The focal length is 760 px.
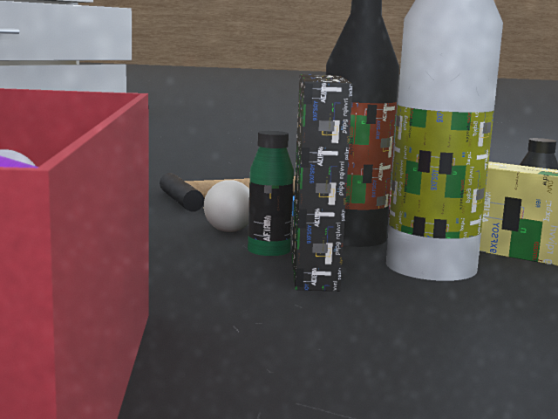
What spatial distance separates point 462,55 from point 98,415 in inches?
17.24

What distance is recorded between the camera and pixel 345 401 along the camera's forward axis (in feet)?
1.52

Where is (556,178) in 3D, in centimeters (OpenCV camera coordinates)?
(27.2, -3.0, 74.2)

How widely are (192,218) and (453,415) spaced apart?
492mm

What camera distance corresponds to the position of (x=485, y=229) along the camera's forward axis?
0.79 m

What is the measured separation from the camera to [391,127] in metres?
0.78

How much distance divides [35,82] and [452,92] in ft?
3.75

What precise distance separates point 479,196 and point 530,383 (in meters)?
0.23

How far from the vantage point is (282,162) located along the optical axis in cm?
73.8

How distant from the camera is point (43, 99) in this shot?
542 millimetres

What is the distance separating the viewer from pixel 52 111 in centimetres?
54.4

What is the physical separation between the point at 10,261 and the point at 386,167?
56.7 centimetres

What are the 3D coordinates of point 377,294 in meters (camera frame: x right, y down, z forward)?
(0.085, 0.073, 0.655)

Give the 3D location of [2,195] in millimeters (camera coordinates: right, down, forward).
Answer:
(-94, -5, 260)

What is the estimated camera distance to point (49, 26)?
1.56 metres

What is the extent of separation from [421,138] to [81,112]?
0.30 metres

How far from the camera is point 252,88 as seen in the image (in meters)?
2.75

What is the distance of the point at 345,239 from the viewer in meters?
0.80
